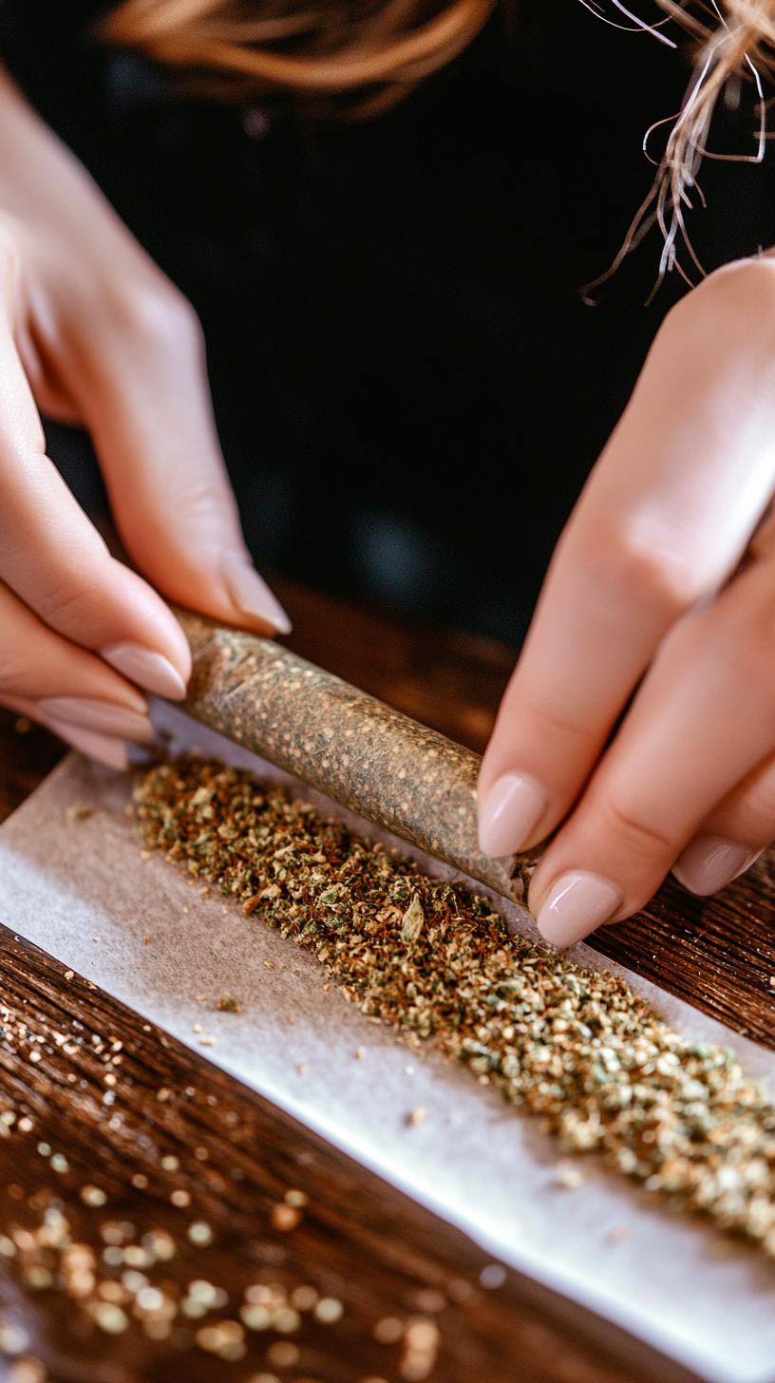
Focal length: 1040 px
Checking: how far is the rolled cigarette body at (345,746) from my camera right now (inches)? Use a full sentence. The rolled cigarette body at (345,746) has a depth from the camera of 5.6 inches.
